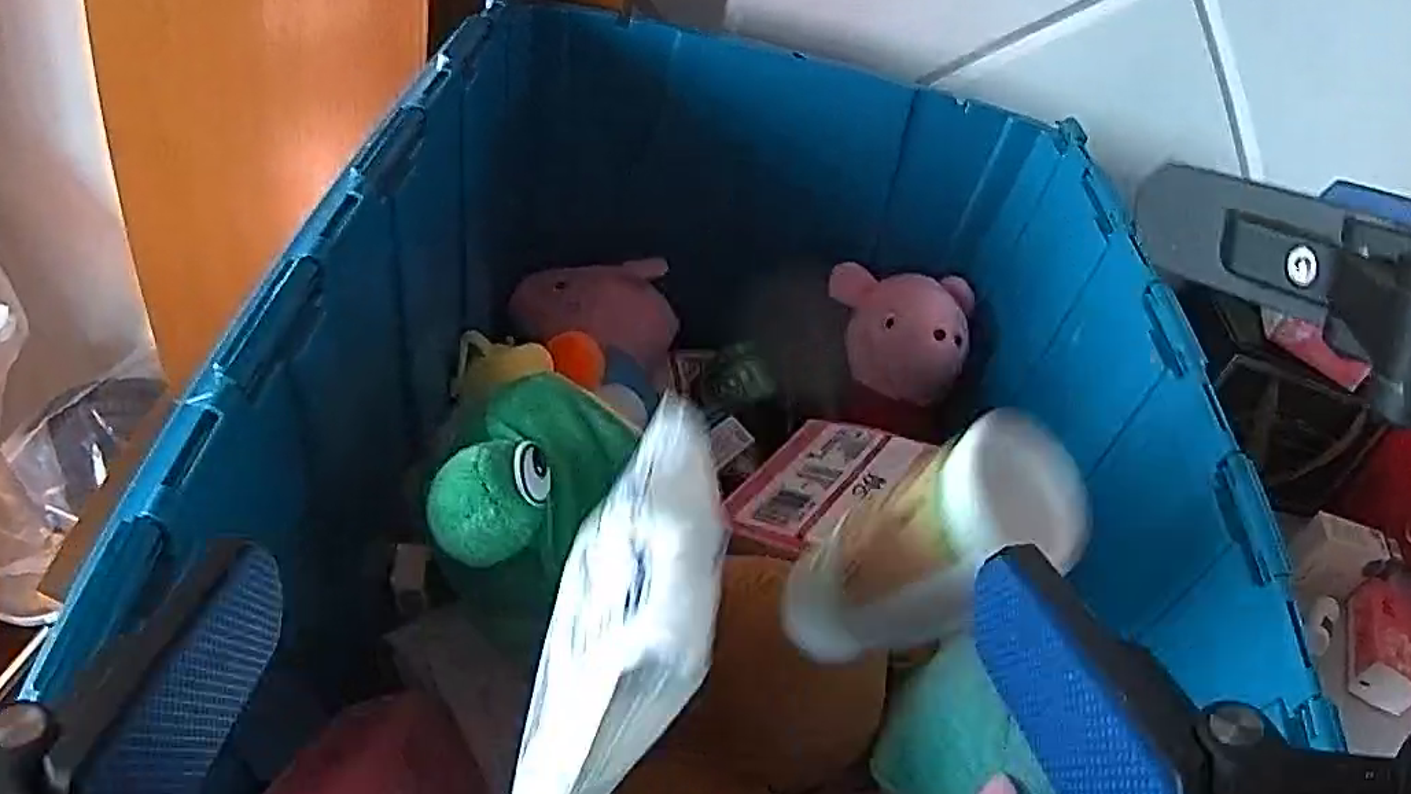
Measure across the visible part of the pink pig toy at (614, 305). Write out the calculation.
Physical size ≈ 11.6 cm
Edge pixels: (528, 276), (678, 327)
Size in the image = √((678 − 528)² + (327 − 276)²) = 158 px
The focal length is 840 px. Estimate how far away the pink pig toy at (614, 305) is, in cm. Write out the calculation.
Distance = focal length × physical size / size in the image = 840 × 11.6 / 158 = 61.7 cm
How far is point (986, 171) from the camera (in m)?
0.549
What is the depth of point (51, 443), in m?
0.905
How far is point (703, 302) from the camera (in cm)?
63.6
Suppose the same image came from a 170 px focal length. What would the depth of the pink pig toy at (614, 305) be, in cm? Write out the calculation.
Distance = focal length × physical size / size in the image = 170 × 11.6 / 158 = 12.5 cm
